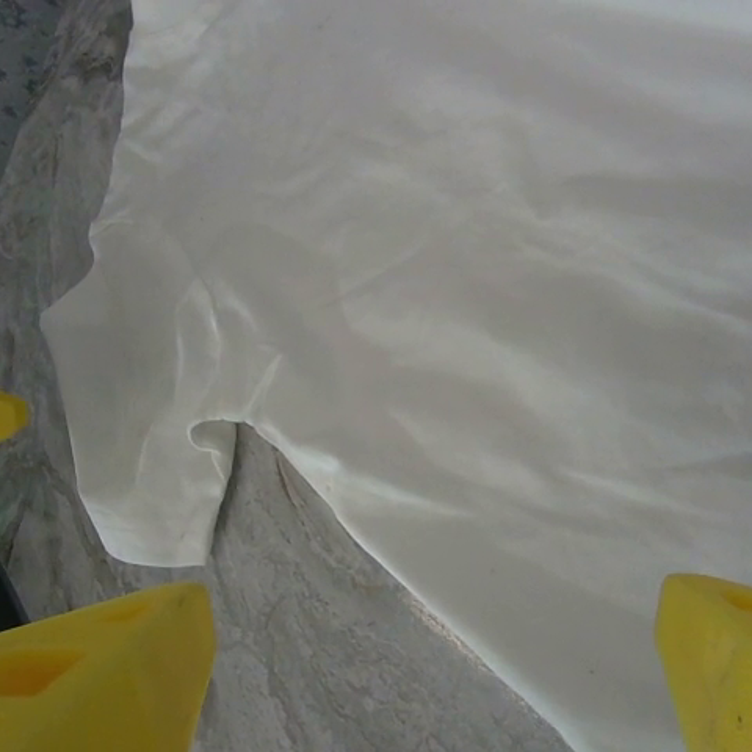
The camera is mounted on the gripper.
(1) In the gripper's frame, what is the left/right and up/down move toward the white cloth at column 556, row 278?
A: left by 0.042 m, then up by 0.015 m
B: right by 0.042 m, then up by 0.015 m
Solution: B: right by 0.042 m, then up by 0.015 m
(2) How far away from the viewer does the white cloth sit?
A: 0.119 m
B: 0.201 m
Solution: B: 0.201 m
